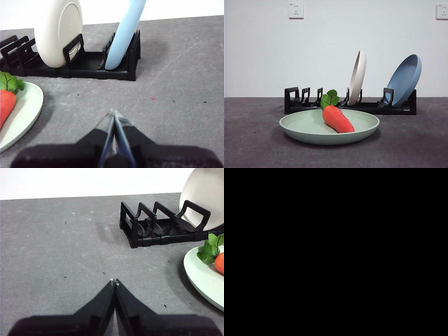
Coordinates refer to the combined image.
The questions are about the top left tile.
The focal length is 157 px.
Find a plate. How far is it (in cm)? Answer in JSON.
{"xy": [24, 112], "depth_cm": 32.0}
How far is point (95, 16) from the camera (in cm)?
74.5
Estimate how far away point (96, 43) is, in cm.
57.4
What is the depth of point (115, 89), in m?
0.348
